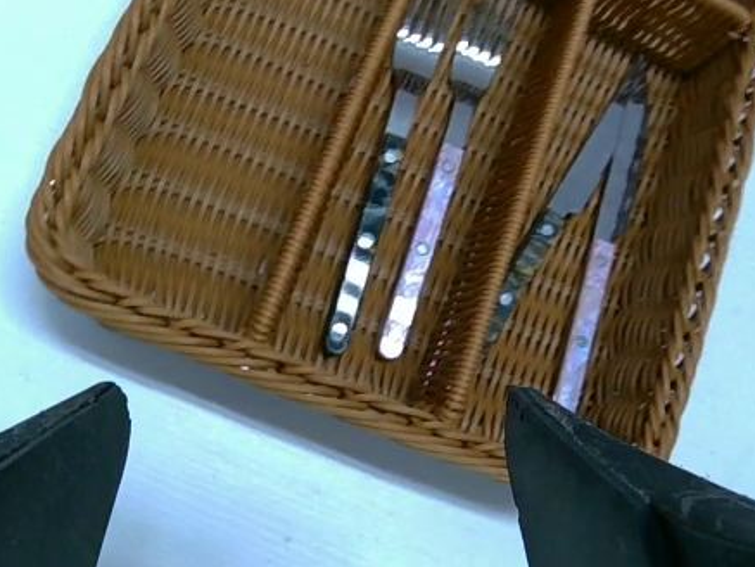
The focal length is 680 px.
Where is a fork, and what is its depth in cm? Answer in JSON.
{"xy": [422, 37], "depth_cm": 35.0}
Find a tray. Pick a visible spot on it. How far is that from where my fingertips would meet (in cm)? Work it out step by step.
Where the fingertips would meet: pixel (313, 401), depth ≈ 14.9 cm
Tray: pixel (199, 197), depth ≈ 33.0 cm
Forward = object depth - fingertip depth = 33.0 - 14.9 = 18.1 cm
Right of the fingertips ≈ -6.2 cm
Down from the fingertips ≈ -7.8 cm
Distance = sqrt(forward^2 + right^2 + down^2) = sqrt(18.1^2 + (-6.2)^2 + (-7.8)^2) = 20.7 cm
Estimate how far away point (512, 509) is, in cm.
34.9
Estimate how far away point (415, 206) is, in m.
0.353
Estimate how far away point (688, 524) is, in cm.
7.3
